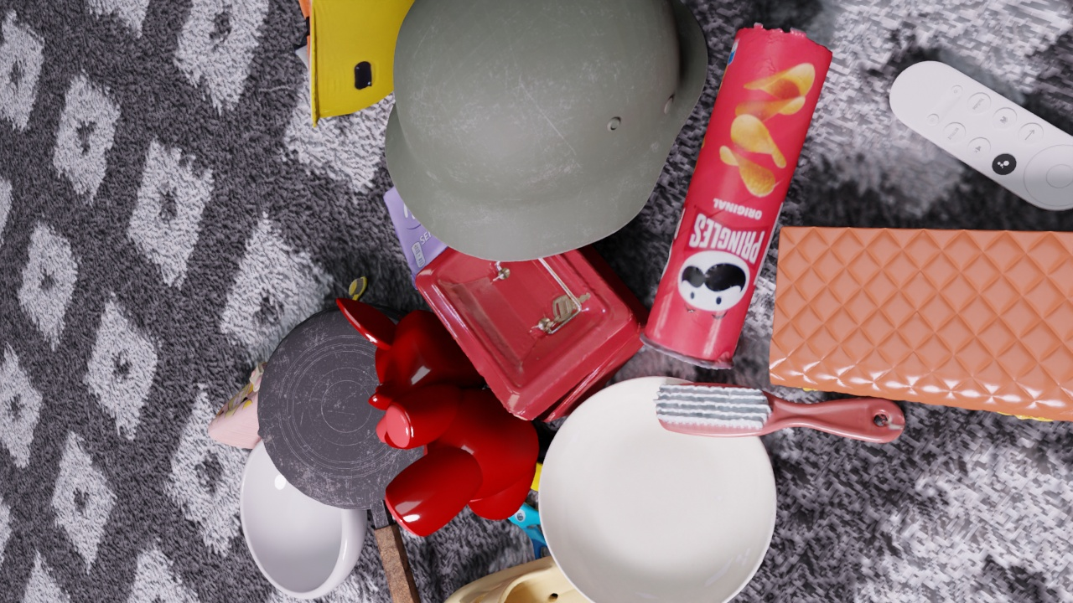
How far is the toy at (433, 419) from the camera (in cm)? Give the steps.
Opposite edges: (368, 304), (425, 536)
Actual size parallel to the image plane ≈ 20.2 cm
Size in pixels = √((425 − 368)² + (536 − 304)²) = 239 px
Focal length ≈ 770 px
Distance from the camera = focal length × actual size / size in pixels = 770 × 20.2 / 239 = 65.1 cm
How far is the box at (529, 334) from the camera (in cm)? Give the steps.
Opposite edges: (442, 251), (566, 415)
Actual size parallel to the image plane ≈ 17.2 cm
Size in pixels = √((566 − 442)² + (415 − 251)²) = 206 px
Distance from the camera = focal length × actual size / size in pixels = 770 × 17.2 / 206 = 64.3 cm
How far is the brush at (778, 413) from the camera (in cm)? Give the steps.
Opposite edges: (655, 407), (904, 420)
Actual size parallel to the image plane ≈ 17.7 cm
Size in pixels = √((904 − 655)² + (420 − 407)²) = 249 px
Distance from the camera = focal length × actual size / size in pixels = 770 × 17.7 / 249 = 54.7 cm
